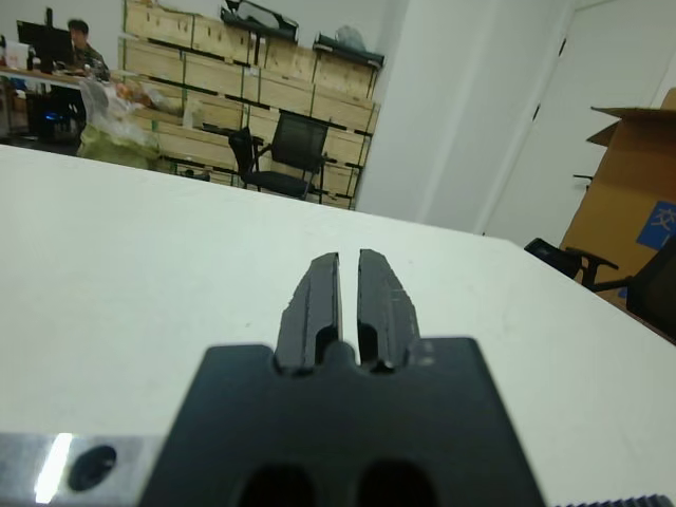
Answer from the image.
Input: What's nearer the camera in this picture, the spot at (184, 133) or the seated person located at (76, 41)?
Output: spot at (184, 133)
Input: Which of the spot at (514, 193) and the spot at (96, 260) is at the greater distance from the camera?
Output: spot at (514, 193)
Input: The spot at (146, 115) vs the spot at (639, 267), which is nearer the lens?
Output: spot at (639, 267)
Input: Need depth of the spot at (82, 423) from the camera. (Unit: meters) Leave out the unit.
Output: 0.13
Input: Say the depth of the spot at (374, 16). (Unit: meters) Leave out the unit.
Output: 2.42
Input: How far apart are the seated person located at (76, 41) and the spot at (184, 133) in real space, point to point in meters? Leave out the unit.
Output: 1.63
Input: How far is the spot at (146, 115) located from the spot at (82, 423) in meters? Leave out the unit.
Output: 2.59
